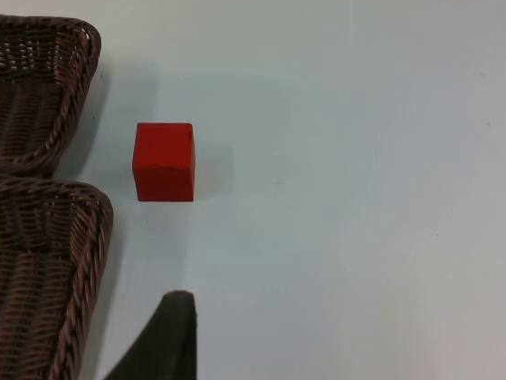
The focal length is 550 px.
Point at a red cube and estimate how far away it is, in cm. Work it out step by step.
Position in the image: (163, 160)
Edges: (163, 123), (163, 200)
Apparent size = 200 − 123 = 77 px
Actual size ≈ 6.6 cm
Distance = focal length × actual size / apparent size = 550 × 6.6 / 77 = 47.1 cm
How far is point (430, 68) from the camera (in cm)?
59.7
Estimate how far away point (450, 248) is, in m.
0.451
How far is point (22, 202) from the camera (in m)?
0.414
